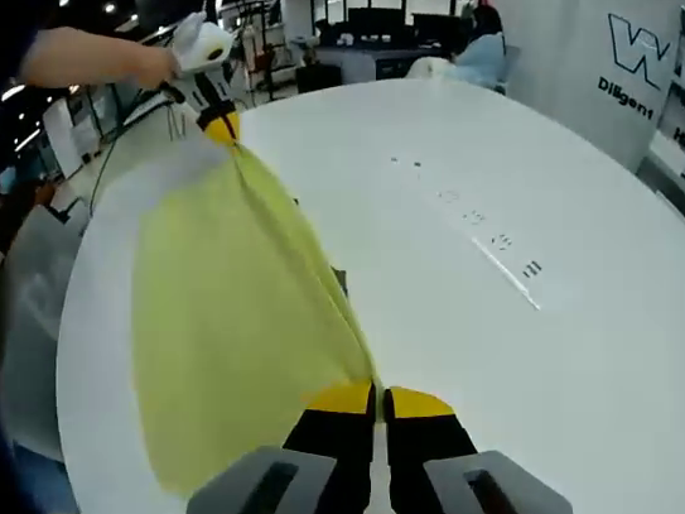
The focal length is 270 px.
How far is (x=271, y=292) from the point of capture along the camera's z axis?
20.8 cm

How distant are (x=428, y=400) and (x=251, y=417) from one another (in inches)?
4.81

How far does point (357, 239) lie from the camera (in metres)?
0.25

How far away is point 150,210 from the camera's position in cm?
31.5

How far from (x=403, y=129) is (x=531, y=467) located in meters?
0.48

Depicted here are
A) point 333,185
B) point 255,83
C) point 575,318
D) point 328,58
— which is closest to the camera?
point 575,318

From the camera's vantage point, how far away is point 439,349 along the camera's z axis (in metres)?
0.18

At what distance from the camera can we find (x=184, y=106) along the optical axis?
0.853 feet

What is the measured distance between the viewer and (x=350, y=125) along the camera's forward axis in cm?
44.3

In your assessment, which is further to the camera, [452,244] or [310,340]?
[452,244]

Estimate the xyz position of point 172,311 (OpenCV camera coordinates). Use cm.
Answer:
(-15.7, 4.7, 20.5)

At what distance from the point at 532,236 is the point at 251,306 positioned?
0.933 ft

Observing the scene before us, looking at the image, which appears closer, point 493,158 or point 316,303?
point 316,303

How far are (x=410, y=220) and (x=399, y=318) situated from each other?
112 millimetres

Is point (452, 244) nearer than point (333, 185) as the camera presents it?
Yes

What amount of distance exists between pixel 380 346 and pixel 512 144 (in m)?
0.43

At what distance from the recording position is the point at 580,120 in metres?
1.30

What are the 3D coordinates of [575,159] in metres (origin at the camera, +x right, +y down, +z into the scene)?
(0.456, -0.203, 0.356)

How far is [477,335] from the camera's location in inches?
7.00

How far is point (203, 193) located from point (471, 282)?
33.1 centimetres

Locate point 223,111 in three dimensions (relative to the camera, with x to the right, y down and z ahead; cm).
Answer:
(-16.4, -19.2, 29.6)

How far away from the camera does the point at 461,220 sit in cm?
25.9

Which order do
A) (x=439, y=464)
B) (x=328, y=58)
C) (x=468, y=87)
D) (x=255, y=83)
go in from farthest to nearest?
(x=255, y=83) > (x=328, y=58) > (x=468, y=87) > (x=439, y=464)
